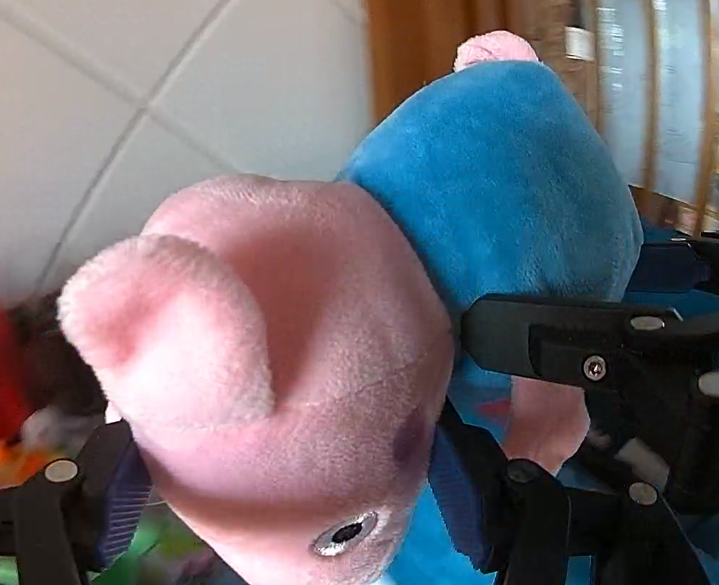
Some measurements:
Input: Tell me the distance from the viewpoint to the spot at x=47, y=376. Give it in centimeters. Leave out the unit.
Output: 51.6
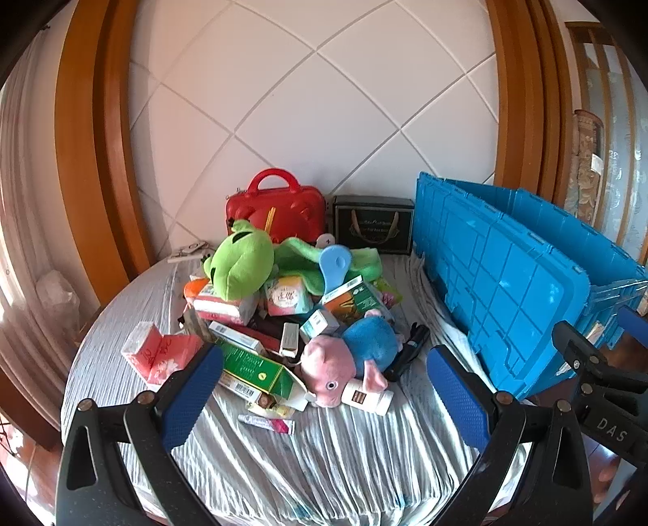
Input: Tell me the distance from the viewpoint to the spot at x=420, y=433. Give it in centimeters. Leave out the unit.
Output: 32.1
